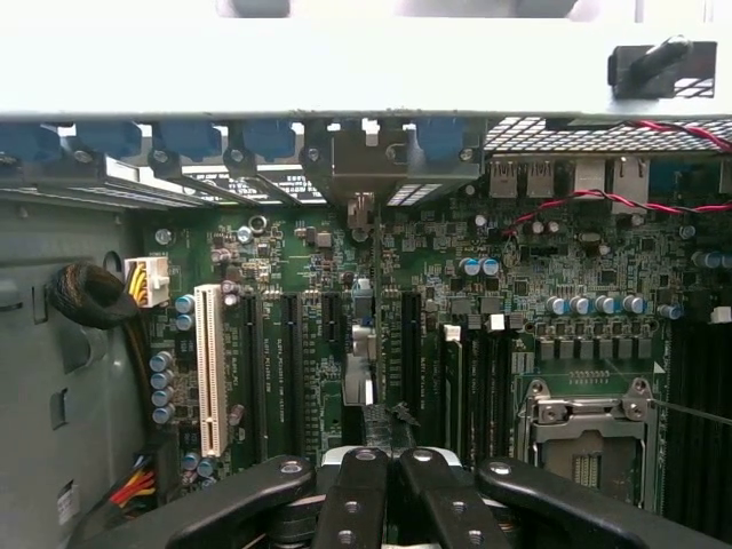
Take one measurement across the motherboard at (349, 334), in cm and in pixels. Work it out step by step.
True size: about 27.4 cm
Edge pixels: (149, 326), (670, 347)
Apparent size = sqrt((670 - 149)^2 + (347 - 326)^2) = 521 px
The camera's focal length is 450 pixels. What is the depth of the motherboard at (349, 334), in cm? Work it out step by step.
Depth = focal length * true size / apparent size = 450 * 27.4 / 521 = 23.7 cm
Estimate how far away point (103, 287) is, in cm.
18.7
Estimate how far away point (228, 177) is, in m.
0.134
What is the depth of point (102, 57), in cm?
7.7
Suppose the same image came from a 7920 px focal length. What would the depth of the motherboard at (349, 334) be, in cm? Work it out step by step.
Depth = focal length * true size / apparent size = 7920 * 27.4 / 521 = 416.5 cm
